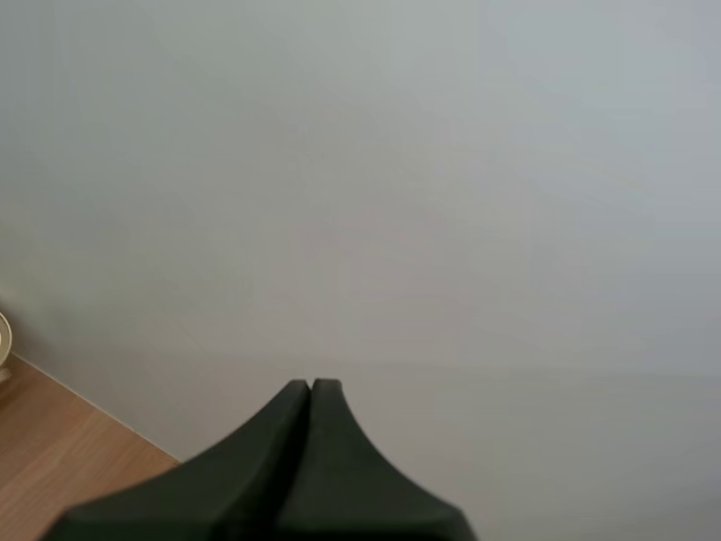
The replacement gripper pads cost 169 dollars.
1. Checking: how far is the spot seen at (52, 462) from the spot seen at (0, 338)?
The segment joining the spot seen at (52, 462) and the spot seen at (0, 338) has a length of 163 mm.
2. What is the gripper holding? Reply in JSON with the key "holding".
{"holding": null}
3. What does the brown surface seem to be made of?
It seems to be made of wood or a wood-look material.
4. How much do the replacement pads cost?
169 dollars
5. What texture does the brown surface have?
It has a wood-grain texture.
